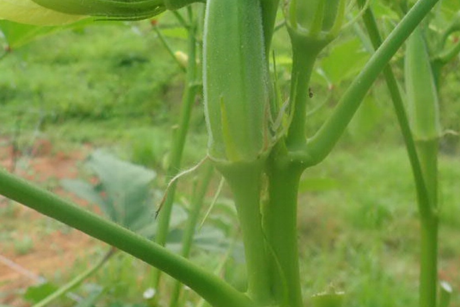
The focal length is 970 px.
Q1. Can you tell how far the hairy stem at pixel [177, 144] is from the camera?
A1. I'd estimate 0.592 m.

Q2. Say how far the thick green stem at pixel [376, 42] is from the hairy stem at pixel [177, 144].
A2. roughly 0.179 m

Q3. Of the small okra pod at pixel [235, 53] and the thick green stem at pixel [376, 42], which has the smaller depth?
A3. The small okra pod is nearer.

